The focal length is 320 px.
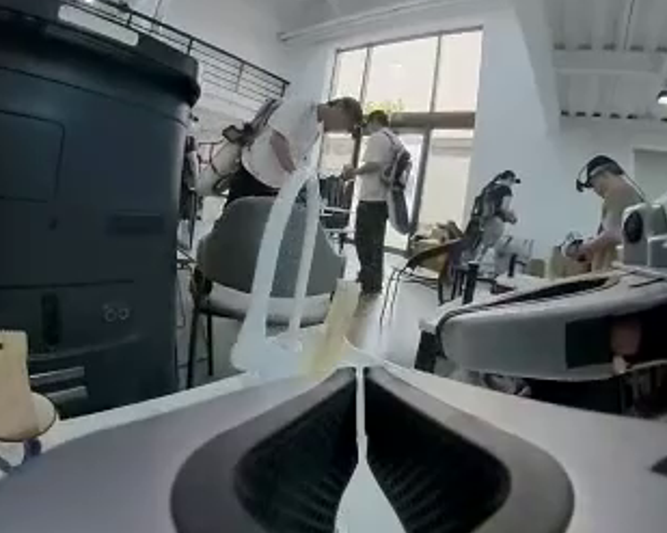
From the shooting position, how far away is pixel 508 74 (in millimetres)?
3702

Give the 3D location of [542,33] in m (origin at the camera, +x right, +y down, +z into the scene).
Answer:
(1.582, -1.709, 1.775)

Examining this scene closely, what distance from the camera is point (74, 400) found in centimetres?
49.8

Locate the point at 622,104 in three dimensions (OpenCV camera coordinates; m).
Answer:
(3.470, -1.807, 2.742)

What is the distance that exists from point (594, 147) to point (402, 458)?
4855mm

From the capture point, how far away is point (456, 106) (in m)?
4.42

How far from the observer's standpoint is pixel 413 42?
15.323 feet

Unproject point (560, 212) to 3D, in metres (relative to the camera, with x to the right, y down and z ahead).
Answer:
(2.900, -0.608, 3.592)

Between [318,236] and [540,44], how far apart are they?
2.57 m

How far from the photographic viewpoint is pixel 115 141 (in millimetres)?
469

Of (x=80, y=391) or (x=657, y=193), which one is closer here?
(x=80, y=391)

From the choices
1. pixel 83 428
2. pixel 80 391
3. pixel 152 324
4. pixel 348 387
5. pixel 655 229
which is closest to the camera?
pixel 348 387

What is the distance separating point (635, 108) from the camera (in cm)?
271.5

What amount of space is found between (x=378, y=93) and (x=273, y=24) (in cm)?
264.9

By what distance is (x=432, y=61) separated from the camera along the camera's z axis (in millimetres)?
4523

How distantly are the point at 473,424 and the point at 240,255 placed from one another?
2.800 feet

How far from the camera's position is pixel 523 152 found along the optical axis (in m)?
3.79

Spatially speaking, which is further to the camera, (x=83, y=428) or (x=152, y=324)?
(x=152, y=324)

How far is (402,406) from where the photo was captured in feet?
0.29

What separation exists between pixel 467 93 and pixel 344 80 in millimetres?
2480

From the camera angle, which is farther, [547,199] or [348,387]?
[547,199]

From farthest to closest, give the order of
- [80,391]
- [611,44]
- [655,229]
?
1. [611,44]
2. [80,391]
3. [655,229]

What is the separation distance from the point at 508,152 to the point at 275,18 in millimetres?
5112
